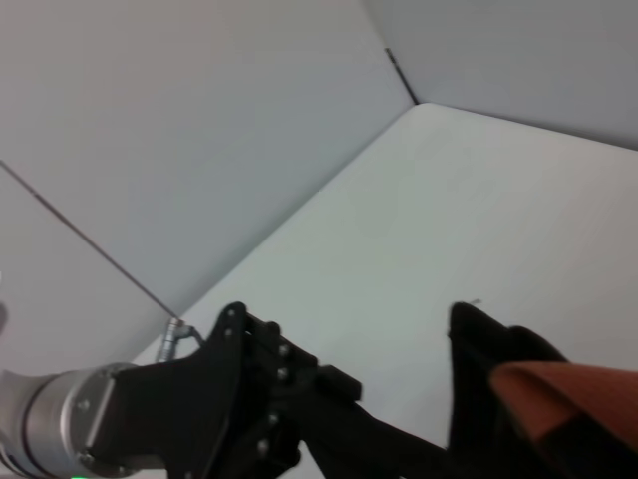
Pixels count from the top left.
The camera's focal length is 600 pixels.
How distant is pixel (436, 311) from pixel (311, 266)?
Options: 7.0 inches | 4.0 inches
7.0 inches
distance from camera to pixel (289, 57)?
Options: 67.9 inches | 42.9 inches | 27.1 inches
27.1 inches
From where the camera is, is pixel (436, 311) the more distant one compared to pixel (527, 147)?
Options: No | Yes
No
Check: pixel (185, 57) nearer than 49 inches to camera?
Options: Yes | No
Yes
